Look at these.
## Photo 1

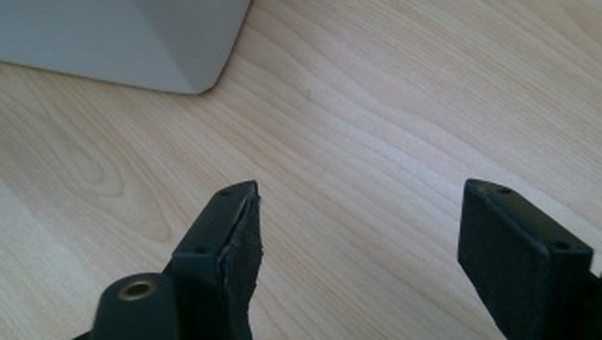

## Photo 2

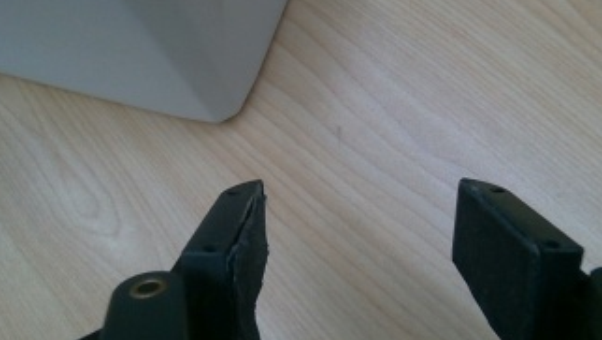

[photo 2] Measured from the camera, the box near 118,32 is 13.8 cm away.
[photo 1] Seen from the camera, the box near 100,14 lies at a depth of 17.2 cm.
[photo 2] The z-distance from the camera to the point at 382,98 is 19.1 cm.
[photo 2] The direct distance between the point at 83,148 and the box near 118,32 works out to 8.1 cm.
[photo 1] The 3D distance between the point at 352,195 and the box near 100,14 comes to 13.3 cm.
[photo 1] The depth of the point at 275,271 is 18.5 cm.
